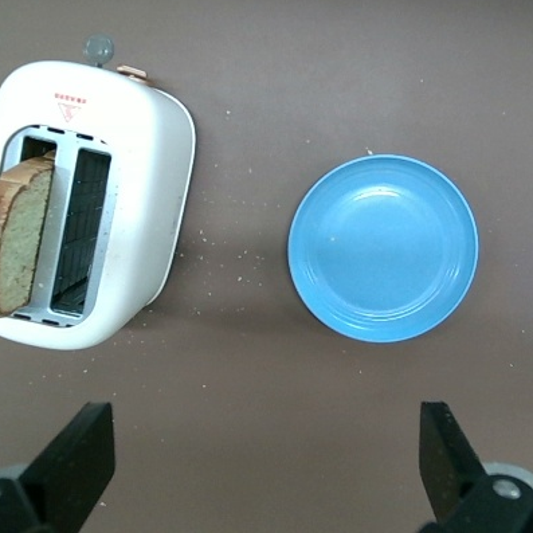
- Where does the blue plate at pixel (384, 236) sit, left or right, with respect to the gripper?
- Right.
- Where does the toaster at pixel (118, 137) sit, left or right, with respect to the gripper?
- Left.
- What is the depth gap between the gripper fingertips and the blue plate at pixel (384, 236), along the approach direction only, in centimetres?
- 39.6 centimetres.
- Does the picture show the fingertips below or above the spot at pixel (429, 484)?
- Above.
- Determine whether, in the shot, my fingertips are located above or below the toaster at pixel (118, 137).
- Below.
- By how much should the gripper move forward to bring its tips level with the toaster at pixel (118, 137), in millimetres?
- 231 millimetres.
